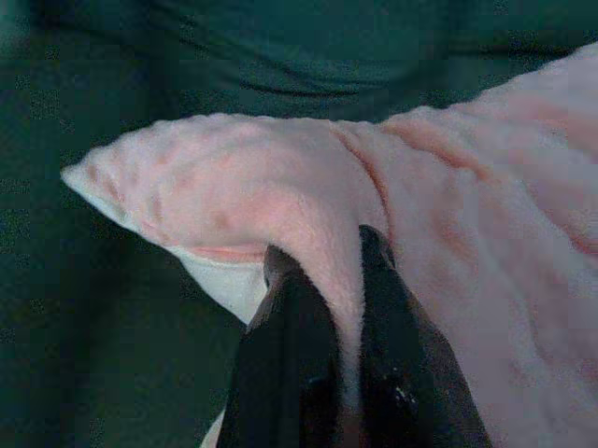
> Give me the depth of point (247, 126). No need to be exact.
Approximately 13 centimetres
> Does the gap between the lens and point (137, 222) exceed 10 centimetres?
Yes
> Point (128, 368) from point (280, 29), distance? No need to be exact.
Approximately 53 centimetres
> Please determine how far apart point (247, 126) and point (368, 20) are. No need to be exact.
Approximately 60 centimetres
